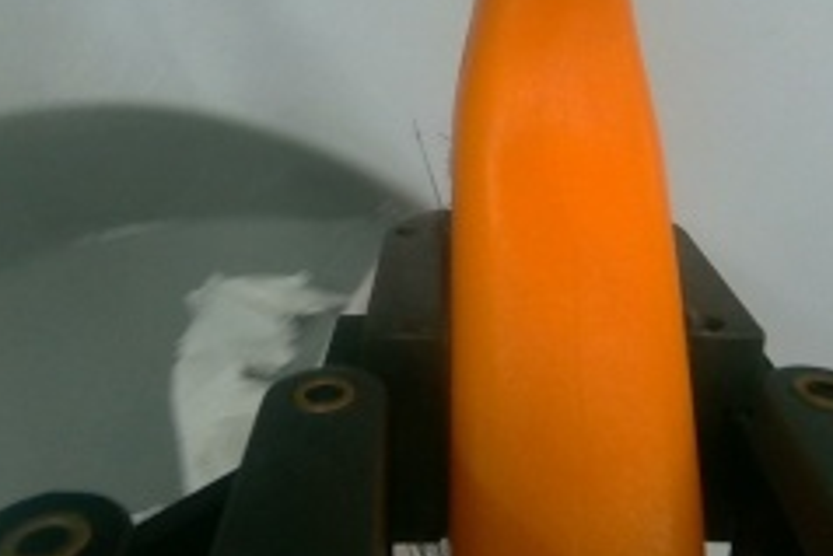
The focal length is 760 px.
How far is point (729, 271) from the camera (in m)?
0.185
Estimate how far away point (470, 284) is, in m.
0.081
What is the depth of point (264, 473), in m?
0.061
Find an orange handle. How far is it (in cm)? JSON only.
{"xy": [579, 543], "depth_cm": 6.6}
